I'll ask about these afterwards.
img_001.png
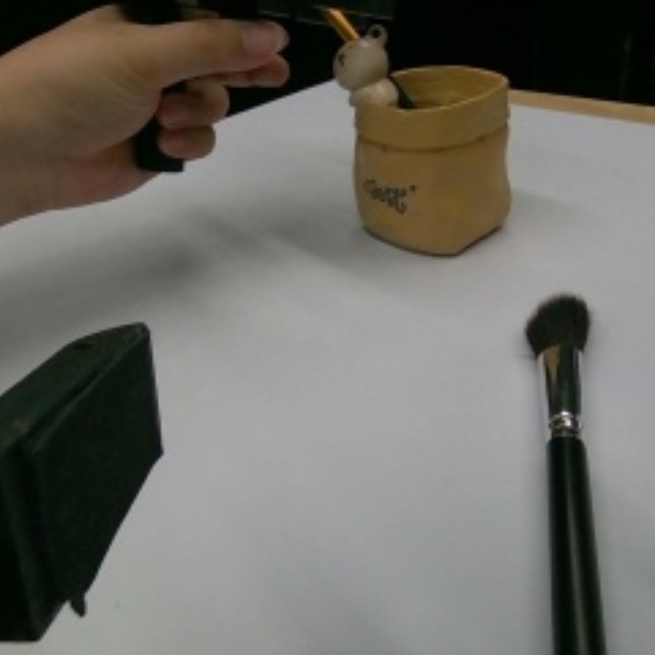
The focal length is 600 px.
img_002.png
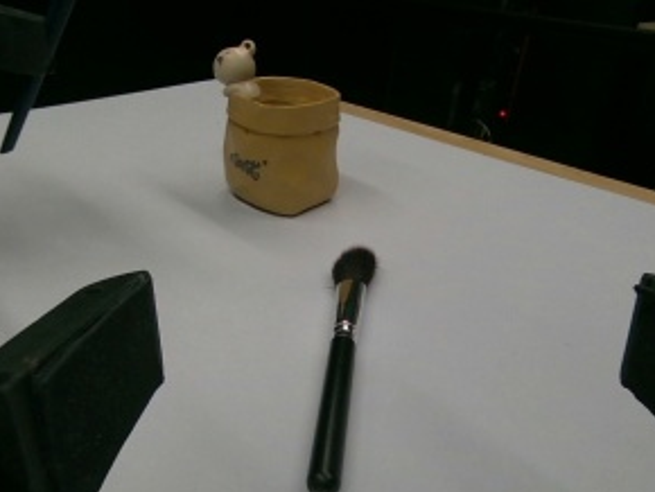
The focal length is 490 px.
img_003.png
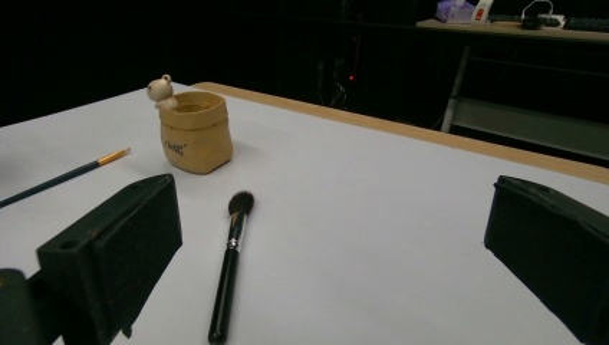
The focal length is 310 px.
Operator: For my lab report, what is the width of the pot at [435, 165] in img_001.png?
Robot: 0.076 meters
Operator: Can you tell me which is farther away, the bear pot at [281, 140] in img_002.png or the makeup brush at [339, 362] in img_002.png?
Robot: the bear pot
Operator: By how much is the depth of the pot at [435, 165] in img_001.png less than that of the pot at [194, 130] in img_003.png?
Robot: 0.056 meters
